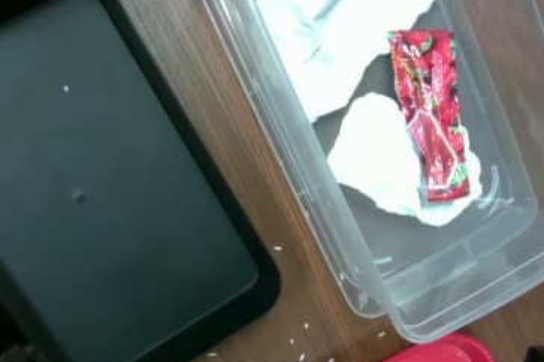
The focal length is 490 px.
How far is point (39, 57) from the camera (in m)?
0.332
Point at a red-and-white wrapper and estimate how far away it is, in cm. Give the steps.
Position in the image: (429, 118)
Opposite edges: (420, 29), (441, 203)
Size in pixels = √((441 - 420)² + (203 - 29)²) = 175 px
Real size ≈ 13.7 cm
Depth = focal length · real size / size in pixels = 490 · 13.7 / 175 = 38.4 cm
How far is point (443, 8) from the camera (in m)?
0.390
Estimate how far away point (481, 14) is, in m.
0.376
